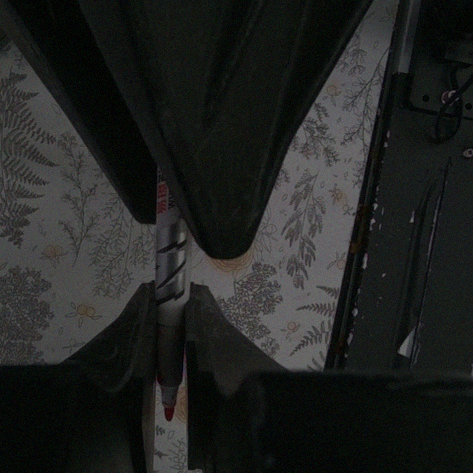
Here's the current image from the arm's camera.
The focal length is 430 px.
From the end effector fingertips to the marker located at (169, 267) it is 1.4 in.
